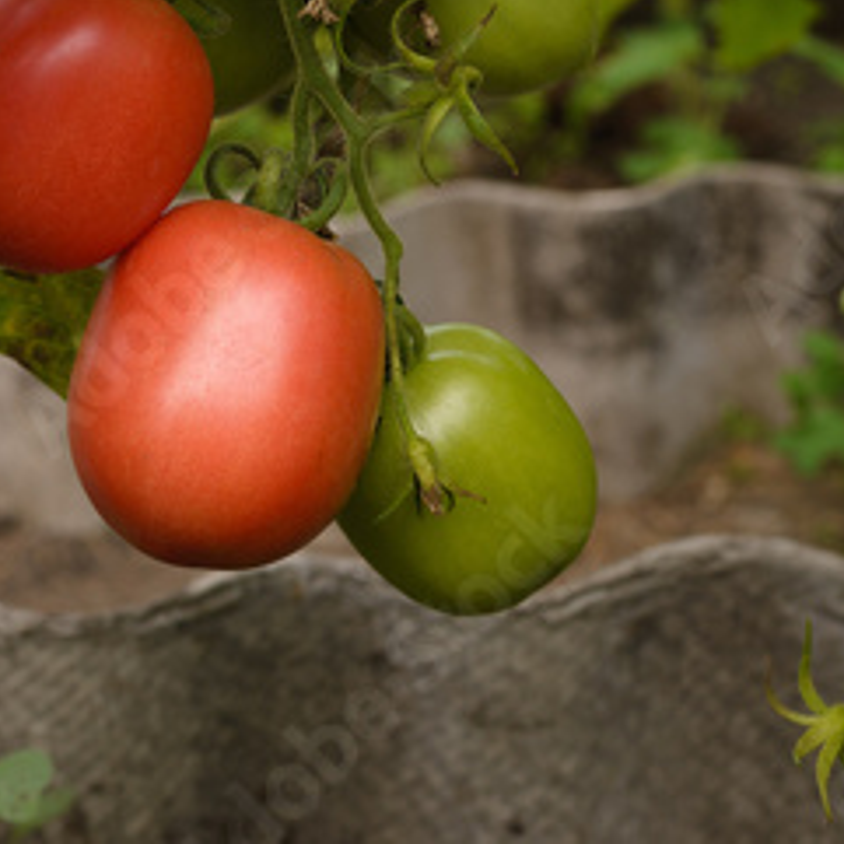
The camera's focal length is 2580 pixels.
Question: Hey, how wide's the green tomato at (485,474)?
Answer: Maybe 0.054 m.

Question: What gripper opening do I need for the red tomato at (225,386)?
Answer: It measures about 0.054 m.

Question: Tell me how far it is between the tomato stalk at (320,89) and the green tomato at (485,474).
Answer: approx 0.085 m

